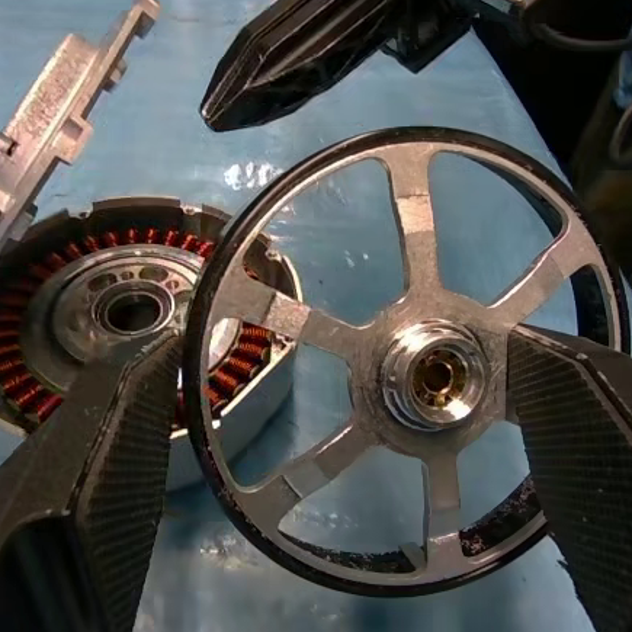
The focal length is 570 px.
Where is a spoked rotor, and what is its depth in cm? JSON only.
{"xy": [408, 375], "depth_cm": 9.6}
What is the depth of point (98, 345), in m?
0.15
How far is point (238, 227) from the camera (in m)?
0.09
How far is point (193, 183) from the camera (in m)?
0.25
